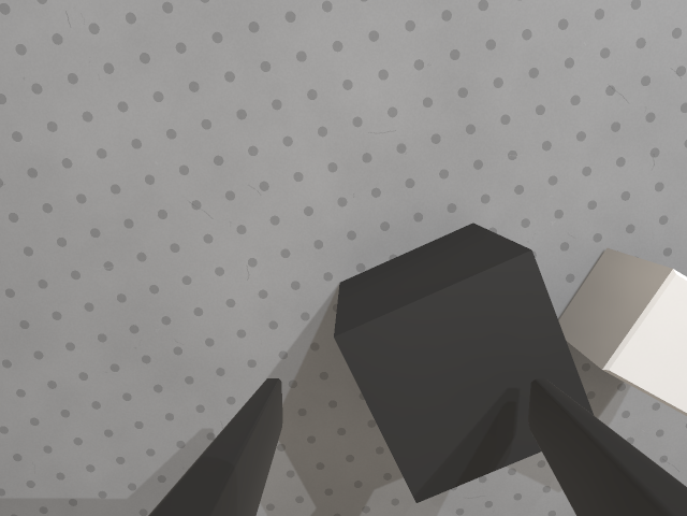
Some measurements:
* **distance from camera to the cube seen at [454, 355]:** 11.9 cm
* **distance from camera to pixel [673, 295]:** 13.3 cm
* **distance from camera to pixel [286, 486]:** 19.4 cm
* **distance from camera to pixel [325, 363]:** 18.2 cm
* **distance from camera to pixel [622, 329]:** 14.0 cm
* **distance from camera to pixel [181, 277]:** 17.6 cm
